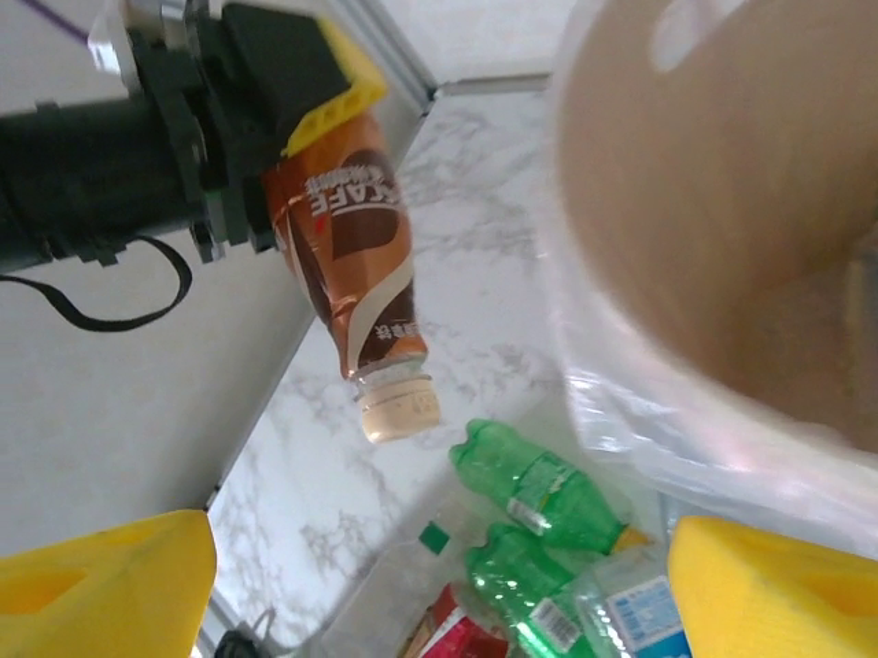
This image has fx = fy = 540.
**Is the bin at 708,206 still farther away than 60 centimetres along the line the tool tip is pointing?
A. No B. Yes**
A. No

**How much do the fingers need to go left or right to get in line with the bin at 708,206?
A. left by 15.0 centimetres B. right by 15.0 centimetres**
B. right by 15.0 centimetres

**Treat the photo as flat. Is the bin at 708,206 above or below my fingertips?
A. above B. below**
A. above

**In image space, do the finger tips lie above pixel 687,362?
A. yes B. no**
B. no

